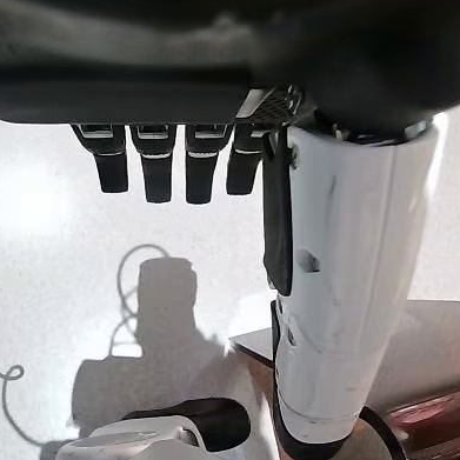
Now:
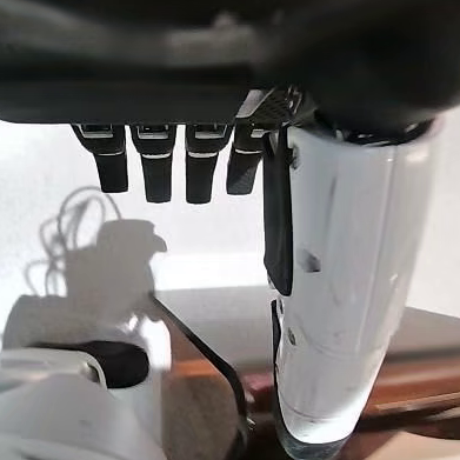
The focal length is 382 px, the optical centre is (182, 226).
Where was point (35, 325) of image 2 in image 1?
[127, 394]
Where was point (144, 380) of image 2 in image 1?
[248, 436]
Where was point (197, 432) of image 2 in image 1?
out of view
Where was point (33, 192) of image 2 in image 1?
[100, 264]
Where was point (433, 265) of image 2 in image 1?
out of view
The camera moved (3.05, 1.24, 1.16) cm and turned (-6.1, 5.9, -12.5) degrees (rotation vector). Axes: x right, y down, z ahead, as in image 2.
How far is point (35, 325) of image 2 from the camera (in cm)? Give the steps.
In image 1: (127, 394)
Lens distortion: small
Corrected for the turn = (127, 394) rotated by (6.1, -5.9, 12.5) degrees = (59, 332)
Shift in x = 59 - 35 = 24 px
Pixels from centre = 59 - 182 = -123 px
Depth = (focal length × move right - pixels from centre × move ahead) / shift = (382 × 3.05 - (-123) × 1.16) / 24 = (1165.1 - (-142.68)) / 24 = 1307.78 / 24 = 54.5 cm
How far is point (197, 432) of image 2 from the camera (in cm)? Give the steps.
In image 1: out of view, so can't triangulate
Estimated depth ≈ 57.1 cm
